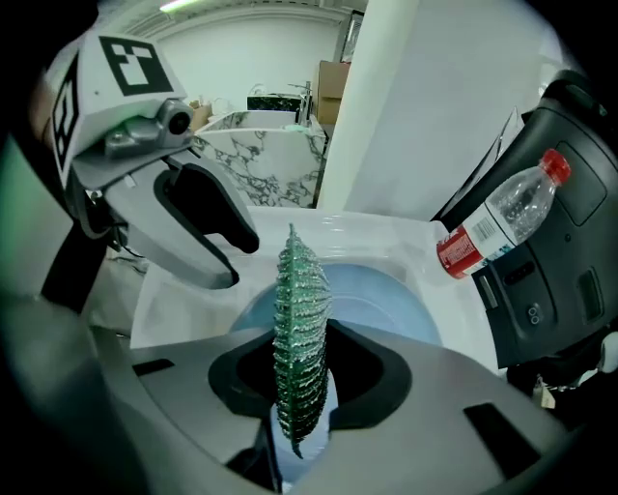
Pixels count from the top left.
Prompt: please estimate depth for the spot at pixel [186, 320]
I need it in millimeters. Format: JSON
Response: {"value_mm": 129}

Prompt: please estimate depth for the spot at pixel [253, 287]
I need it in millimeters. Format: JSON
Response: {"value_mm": 167}

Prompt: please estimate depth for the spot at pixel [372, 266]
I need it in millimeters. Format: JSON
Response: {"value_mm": 193}

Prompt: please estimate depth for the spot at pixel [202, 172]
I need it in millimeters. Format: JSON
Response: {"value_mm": 97}

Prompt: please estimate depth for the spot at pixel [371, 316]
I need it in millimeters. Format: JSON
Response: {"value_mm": 163}

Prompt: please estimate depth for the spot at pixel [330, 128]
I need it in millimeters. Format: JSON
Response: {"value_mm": 785}

